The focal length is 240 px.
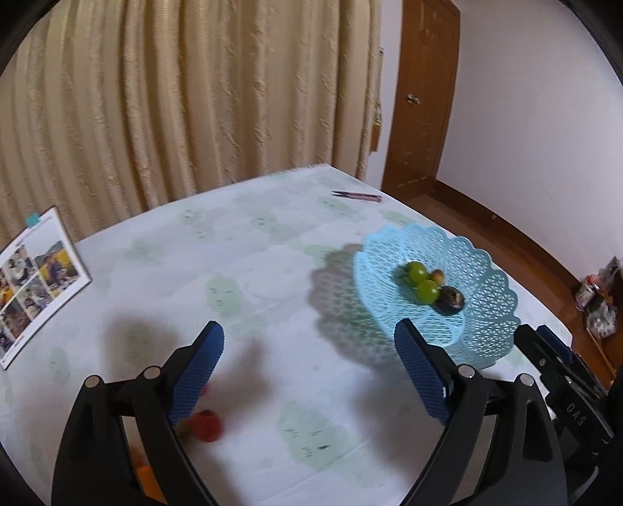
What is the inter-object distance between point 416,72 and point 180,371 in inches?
75.98

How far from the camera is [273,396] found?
0.191 meters

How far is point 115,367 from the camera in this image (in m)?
0.184

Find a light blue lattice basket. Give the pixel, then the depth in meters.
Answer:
(479,331), 0.224 meters

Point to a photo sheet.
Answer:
[35, 280]

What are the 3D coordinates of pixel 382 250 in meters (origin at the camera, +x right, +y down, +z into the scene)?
(0.094, -0.009, 0.295)

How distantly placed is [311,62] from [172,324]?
3.266 feet

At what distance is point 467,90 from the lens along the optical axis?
1483mm

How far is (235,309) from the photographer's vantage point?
10.40 inches

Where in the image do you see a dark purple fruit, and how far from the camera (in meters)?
(451, 301), 0.246 meters

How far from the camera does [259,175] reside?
856 mm

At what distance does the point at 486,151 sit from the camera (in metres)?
1.665

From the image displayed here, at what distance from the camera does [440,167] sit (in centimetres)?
216.5

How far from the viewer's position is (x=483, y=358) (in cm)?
17.4

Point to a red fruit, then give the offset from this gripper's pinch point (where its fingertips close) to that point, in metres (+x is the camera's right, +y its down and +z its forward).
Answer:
(206,425), offset (-0.082, 0.101, 0.015)

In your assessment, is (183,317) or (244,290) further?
(244,290)

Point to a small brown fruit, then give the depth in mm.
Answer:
(438, 276), 278 mm

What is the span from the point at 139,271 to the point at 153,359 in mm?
155

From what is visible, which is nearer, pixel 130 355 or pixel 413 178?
pixel 130 355

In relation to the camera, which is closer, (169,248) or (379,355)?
(379,355)

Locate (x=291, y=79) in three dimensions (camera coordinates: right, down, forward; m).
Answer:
(-0.065, -0.700, 0.755)

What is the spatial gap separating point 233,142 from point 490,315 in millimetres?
931
